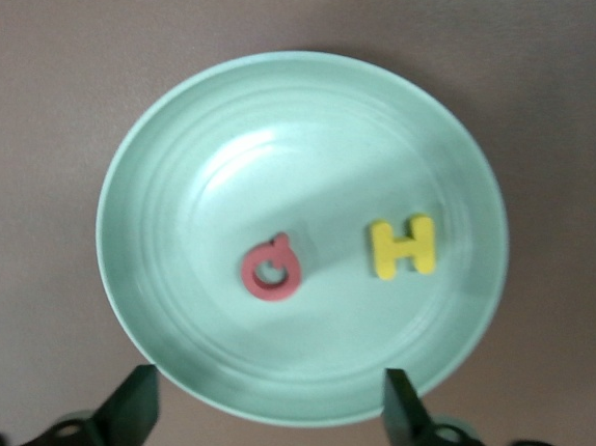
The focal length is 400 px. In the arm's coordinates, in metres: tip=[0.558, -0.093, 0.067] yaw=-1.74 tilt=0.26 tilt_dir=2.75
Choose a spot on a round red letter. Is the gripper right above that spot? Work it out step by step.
Round red letter: at (270, 269)
Going straight down, the gripper lands at: (286, 304)
Error right in the picture ≈ -0.008 m
Error up in the picture ≈ 0.024 m
Picture right, in the arm's axes = (cos(yaw), sin(yaw)) = (cos(-1.74), sin(-1.74)) = (-0.168, -0.986)
Picture up, in the arm's axes = (-sin(yaw), cos(yaw)) = (0.986, -0.168)
Move = error right * picture right + error up * picture up = -0.008 * (-0.168, -0.986) + 0.024 * (0.986, -0.168) = (0.025, 0.004) m
New position = tip + move = (0.558, -0.093) + (0.025, 0.004) = (0.583, -0.089) m
Length of the move = sqrt(0.025^2 + 0.004^2) = 0.025 m
Lined up (within 0.02 m)? 0.025 >= 0.02, so no
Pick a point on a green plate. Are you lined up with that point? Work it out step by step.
Green plate: at (149, 297)
Going straight down, the gripper lands at: (286, 304)
Error right in the picture ≈ -0.076 m
Error up in the picture ≈ 0.008 m
Picture right, in the arm's axes = (cos(yaw), sin(yaw)) = (cos(-1.74), sin(-1.74)) = (-0.168, -0.986)
Picture up, in the arm's axes = (-sin(yaw), cos(yaw)) = (0.986, -0.168)
Move = error right * picture right + error up * picture up = -0.076 * (-0.168, -0.986) + 0.008 * (0.986, -0.168) = (0.021, 0.074) m
New position = tip + move = (0.558, -0.093) + (0.021, 0.074) = (0.579, -0.019) m
Length of the move = sqrt(0.021^2 + 0.074^2) = 0.077 m
Lined up (within 0.02 m)? 0.077 >= 0.02, so no
